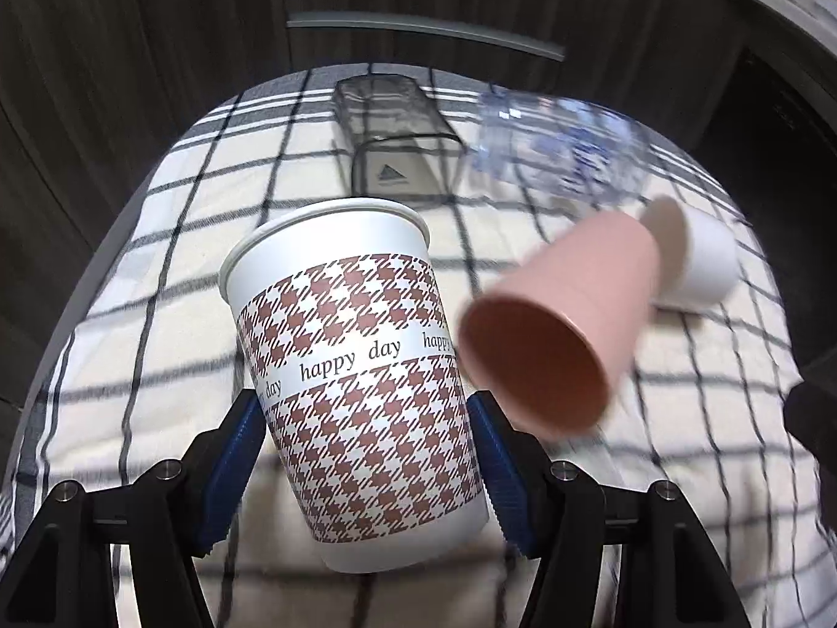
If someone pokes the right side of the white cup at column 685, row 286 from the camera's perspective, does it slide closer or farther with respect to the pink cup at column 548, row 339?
closer
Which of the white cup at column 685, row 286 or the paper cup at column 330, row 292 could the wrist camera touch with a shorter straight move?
the paper cup
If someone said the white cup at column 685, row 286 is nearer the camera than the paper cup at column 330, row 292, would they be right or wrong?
wrong
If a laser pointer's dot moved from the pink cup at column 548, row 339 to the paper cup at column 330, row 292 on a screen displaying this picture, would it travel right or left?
left
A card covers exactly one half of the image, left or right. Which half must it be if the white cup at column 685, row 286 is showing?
left
